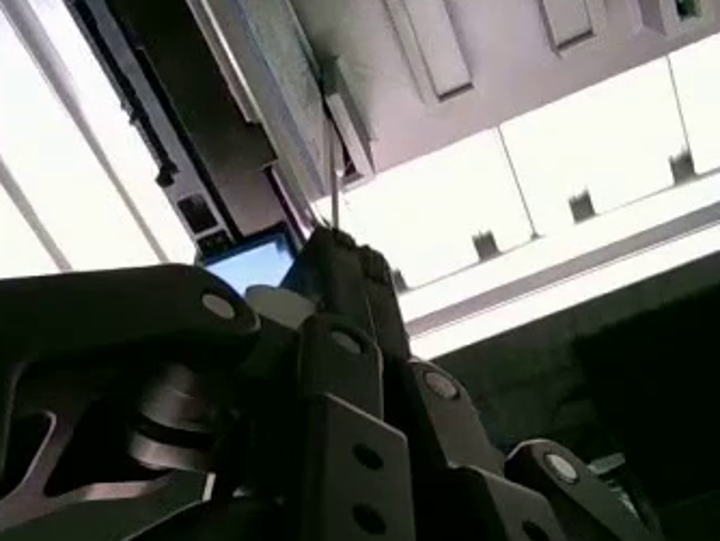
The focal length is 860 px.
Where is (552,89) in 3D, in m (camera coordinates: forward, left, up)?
(0.315, -0.067, 0.063)

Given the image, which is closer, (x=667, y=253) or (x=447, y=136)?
(x=447, y=136)

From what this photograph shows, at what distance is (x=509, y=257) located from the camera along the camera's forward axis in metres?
0.356

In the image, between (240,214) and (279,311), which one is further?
(240,214)

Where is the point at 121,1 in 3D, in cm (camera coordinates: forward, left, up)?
(15.0, 4.2, 4.7)

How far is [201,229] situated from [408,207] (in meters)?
0.179

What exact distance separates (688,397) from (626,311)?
189 millimetres

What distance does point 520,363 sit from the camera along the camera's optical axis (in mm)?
1337

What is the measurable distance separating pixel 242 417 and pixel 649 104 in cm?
26.2

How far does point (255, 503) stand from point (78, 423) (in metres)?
0.028

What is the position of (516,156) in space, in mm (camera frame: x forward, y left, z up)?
(336, -59, 43)

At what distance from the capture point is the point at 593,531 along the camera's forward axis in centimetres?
10.9

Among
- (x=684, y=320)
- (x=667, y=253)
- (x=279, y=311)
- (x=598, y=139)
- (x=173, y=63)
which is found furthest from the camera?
(x=684, y=320)

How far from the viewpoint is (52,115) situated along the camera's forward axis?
1.031ft

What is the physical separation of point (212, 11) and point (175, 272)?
0.221 ft

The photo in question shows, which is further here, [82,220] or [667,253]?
[667,253]

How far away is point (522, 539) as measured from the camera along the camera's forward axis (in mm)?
90

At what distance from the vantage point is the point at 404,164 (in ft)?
1.091

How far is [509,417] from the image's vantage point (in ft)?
4.541

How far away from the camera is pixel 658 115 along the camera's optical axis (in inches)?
13.06

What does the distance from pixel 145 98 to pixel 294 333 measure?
0.064m

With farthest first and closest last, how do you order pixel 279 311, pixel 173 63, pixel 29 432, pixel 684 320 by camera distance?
1. pixel 684 320
2. pixel 173 63
3. pixel 279 311
4. pixel 29 432

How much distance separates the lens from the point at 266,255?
172 millimetres
